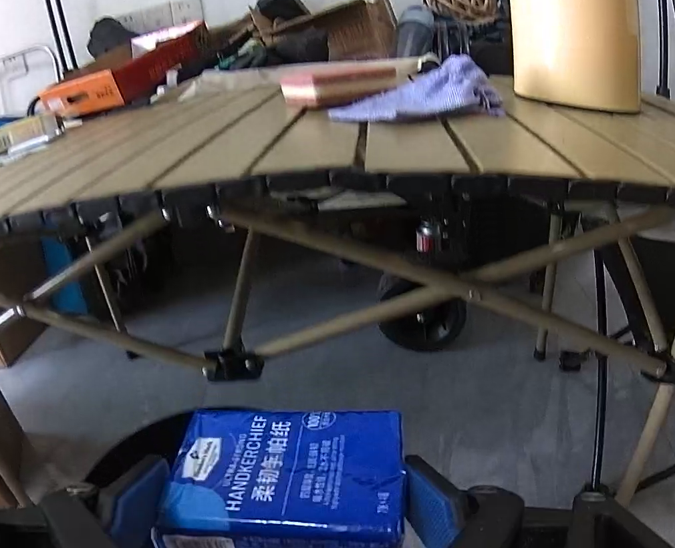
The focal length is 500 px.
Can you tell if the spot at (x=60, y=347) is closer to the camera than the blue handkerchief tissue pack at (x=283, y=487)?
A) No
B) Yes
A)
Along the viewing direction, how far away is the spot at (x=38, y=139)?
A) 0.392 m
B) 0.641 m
B)
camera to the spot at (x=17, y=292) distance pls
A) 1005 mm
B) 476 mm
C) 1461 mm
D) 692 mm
A)
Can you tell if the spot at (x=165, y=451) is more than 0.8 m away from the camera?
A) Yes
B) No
B)
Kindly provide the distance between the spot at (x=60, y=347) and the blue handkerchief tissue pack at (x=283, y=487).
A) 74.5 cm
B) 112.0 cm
B)
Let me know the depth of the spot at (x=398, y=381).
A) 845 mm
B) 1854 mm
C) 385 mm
A)
